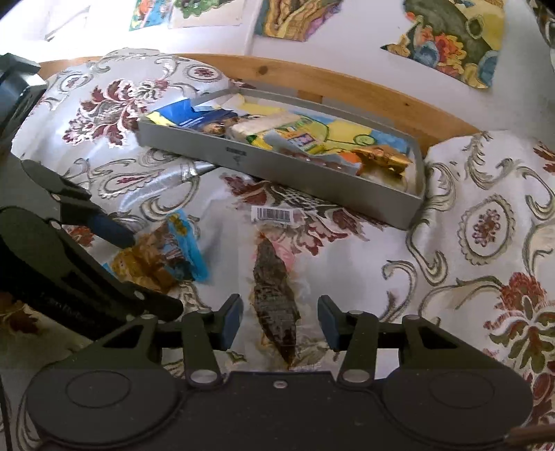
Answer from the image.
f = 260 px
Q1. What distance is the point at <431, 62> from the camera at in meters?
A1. 0.359

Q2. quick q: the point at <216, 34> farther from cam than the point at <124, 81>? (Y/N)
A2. Y

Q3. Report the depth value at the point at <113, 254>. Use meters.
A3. 0.198

